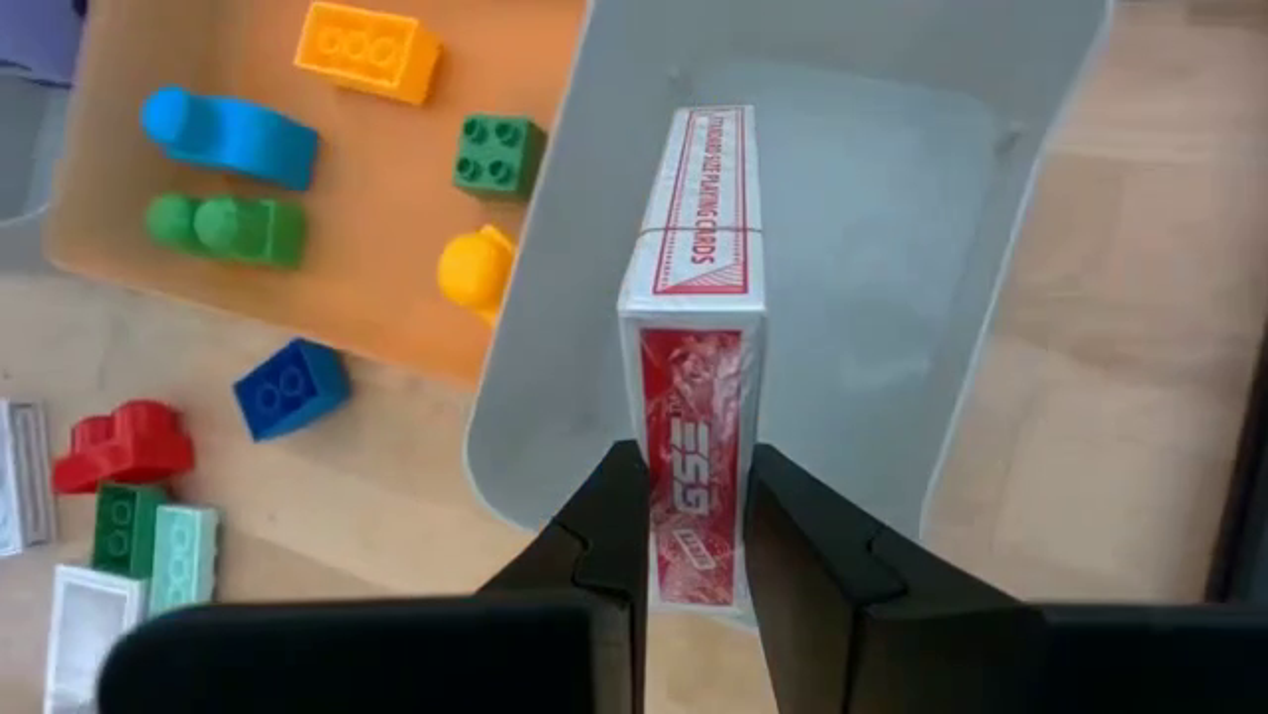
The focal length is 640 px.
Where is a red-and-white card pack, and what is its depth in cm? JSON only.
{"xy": [694, 288], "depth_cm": 8.3}
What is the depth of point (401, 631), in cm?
3.4
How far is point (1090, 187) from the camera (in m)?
0.219
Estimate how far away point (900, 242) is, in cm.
23.7
